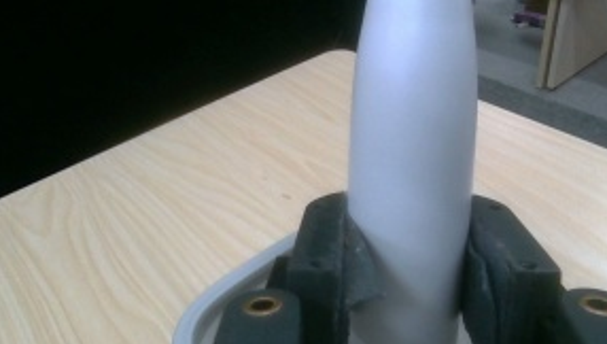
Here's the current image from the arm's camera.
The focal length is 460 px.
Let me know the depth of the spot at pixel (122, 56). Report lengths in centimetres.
49.8 cm or so.
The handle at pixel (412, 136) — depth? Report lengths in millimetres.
It's 83 mm away.
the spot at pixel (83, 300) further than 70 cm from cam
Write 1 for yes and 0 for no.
0
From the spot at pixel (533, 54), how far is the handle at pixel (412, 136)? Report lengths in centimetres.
Roughly 217.7 cm.
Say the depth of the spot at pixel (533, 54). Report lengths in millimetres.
1950 mm from the camera.
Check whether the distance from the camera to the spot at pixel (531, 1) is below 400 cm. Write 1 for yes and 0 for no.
1
